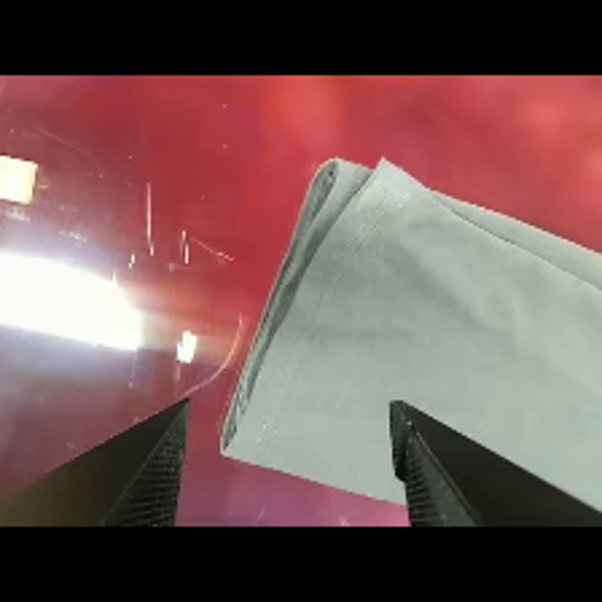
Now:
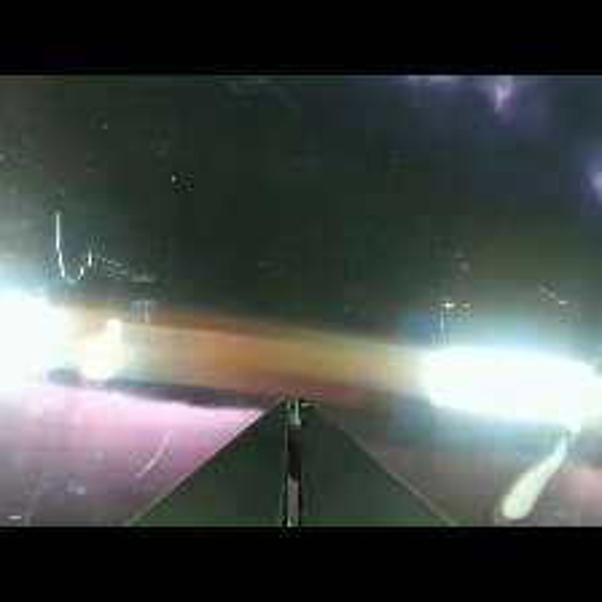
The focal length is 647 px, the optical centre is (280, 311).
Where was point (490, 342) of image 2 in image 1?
out of view
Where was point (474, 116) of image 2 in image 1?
out of view
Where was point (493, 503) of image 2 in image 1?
out of view
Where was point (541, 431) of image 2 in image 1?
out of view
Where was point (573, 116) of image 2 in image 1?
out of view
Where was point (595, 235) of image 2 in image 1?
out of view
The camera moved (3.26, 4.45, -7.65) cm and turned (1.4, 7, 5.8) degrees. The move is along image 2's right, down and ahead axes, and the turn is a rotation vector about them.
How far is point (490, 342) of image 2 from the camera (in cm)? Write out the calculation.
Same point in image 1: out of view, so can't triangulate
Depth by eye ≈ 50.2 cm
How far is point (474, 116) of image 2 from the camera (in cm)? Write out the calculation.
Same point in image 1: out of view, so can't triangulate
Depth by eye ≈ 47.2 cm
